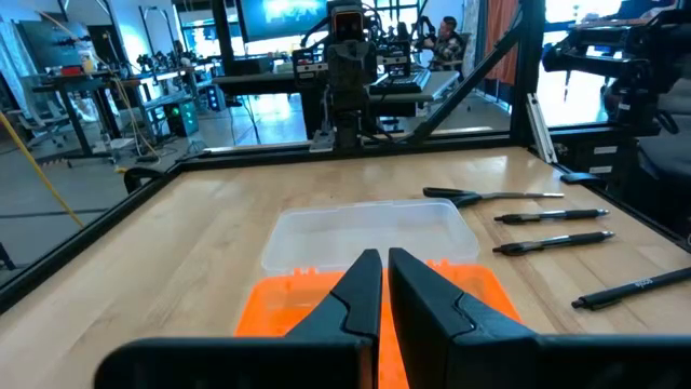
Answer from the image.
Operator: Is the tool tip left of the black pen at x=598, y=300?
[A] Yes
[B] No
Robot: [A] Yes
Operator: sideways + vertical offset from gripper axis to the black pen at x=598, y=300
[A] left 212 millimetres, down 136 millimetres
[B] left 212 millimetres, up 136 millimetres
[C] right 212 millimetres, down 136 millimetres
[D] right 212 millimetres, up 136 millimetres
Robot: [C] right 212 millimetres, down 136 millimetres
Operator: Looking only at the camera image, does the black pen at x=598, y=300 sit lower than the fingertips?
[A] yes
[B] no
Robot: [A] yes
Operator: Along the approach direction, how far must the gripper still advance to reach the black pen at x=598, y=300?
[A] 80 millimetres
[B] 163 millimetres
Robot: [B] 163 millimetres
